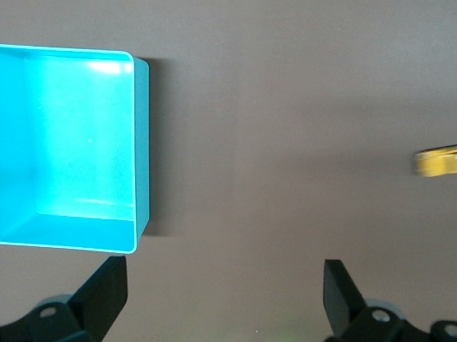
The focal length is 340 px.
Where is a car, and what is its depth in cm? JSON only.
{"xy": [453, 159], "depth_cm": 58.7}
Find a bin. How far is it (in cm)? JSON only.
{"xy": [143, 148], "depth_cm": 57.9}
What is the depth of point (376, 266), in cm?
65.5
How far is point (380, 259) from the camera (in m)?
0.652
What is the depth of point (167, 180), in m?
0.627
